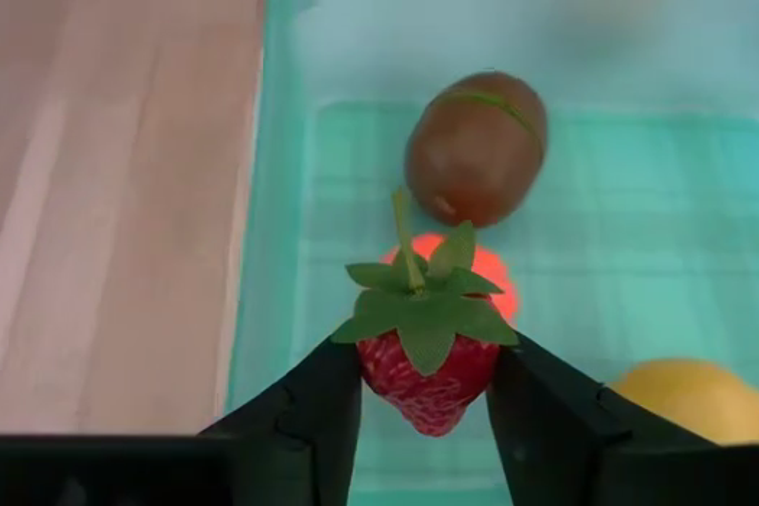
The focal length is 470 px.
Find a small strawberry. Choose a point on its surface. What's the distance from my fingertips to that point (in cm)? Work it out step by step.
Where the fingertips would meet: at (426, 347), depth ≈ 11.0 cm
Small strawberry: at (428, 331), depth ≈ 8.9 cm
Ahead = object depth − fingertip depth = 8.9 − 11.0 = -2.1 cm
Right of the fingertips ≈ -0.1 cm
Down from the fingertips ≈ -0.6 cm
Straight-line distance = √(ahead² + right² + down²) = √((-2.1)² + (-0.1)² + (-0.6)²) = 2.2 cm
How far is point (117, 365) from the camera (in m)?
0.175
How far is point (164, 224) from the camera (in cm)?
19.7
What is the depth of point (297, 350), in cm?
18.0
